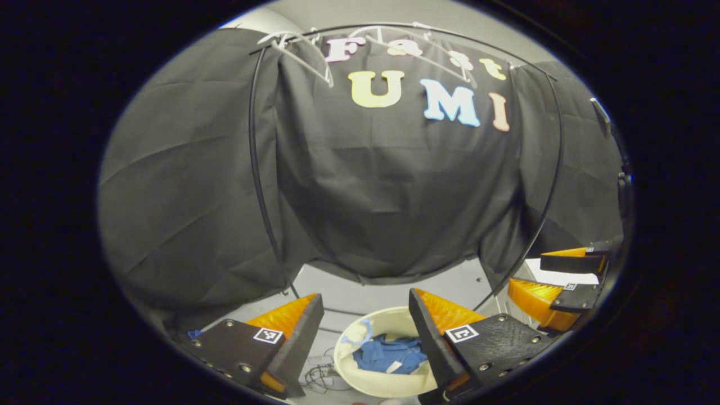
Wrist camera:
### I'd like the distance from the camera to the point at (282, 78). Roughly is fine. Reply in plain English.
788 mm or so.

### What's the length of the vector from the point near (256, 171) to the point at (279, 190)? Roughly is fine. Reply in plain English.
Best guess: 561 mm.

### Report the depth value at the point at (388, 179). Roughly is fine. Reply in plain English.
Looks like 910 mm.

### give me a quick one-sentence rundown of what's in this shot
A fisheye view shows black-and-orange gripper fingers in front of a pale round bin with blue fabric in it, with a black cloth backdrop, white hangers and colourful letters spelling "Fast UMI" behind.

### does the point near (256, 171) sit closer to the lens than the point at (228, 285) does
Yep

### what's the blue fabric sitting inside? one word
Basket

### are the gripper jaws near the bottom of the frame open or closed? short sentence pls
The jaws are open, with a gap between them.

